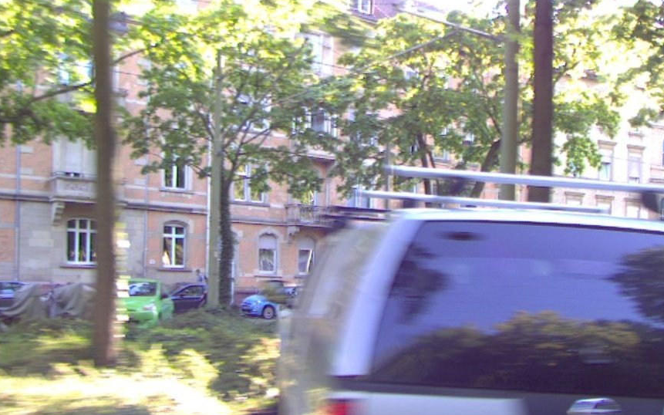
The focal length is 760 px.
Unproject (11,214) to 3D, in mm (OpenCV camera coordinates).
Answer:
(-13863, 322, 32655)

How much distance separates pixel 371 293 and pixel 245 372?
19.3 feet

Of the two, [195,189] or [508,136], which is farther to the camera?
[195,189]

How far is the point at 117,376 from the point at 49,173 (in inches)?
1122

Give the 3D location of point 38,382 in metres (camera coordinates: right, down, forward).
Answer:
(-2.21, 1.26, 5.55)

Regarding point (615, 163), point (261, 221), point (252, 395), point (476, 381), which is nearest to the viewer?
point (476, 381)

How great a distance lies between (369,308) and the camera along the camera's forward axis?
2.38 metres

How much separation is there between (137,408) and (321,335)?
315cm

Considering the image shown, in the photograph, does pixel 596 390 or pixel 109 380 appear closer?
pixel 596 390

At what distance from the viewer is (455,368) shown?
2247mm

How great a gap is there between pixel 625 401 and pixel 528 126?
27.2ft

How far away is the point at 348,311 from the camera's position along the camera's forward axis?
238cm

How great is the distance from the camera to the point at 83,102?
7.58 m

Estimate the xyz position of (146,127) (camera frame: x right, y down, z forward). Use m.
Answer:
(-5.78, -2.33, 23.88)

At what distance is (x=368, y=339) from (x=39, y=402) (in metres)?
3.49

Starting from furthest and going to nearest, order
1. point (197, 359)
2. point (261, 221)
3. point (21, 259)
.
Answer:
1. point (261, 221)
2. point (21, 259)
3. point (197, 359)

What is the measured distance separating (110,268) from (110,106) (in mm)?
1535

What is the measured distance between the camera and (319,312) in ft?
10.2

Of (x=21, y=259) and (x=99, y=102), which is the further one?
(x=21, y=259)

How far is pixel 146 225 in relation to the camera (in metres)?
36.0

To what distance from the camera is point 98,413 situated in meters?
4.84

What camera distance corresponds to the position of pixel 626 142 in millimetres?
55600

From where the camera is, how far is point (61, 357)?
7124 millimetres
